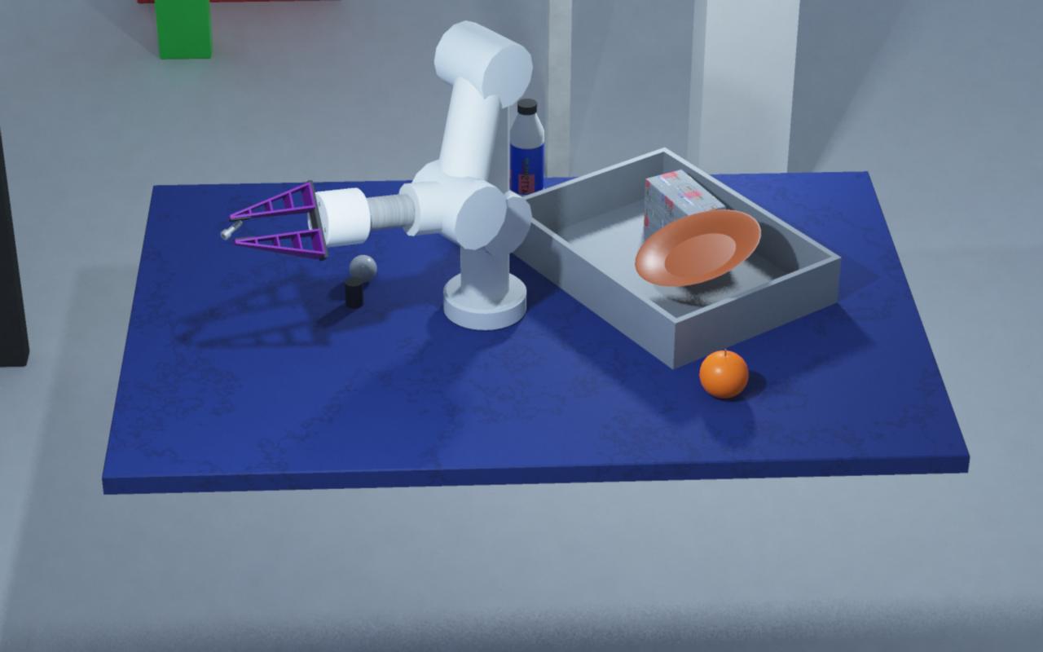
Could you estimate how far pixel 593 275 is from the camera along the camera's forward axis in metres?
3.26

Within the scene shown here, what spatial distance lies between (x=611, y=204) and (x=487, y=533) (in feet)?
2.35

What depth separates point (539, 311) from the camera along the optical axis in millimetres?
3289

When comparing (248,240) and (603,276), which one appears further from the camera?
(603,276)

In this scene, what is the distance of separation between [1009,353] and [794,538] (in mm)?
742

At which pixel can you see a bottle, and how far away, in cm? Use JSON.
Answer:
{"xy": [526, 150], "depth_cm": 350.0}

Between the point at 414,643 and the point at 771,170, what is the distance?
1.51m

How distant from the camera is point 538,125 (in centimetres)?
349.5

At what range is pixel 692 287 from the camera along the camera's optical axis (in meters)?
3.34

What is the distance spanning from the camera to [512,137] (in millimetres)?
3501

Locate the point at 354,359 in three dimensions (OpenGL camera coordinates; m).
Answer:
(-0.229, -0.046, -3.183)

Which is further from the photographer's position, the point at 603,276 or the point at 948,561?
the point at 948,561

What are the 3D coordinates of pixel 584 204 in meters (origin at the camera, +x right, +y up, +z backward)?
(0.095, 0.182, -3.486)

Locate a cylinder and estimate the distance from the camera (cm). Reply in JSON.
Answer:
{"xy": [354, 292], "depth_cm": 328.0}

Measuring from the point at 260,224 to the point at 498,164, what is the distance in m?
0.52

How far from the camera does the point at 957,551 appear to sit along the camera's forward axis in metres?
3.91

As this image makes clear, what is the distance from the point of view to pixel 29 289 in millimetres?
4607

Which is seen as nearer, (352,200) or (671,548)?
(352,200)

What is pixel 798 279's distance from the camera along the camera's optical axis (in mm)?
3238
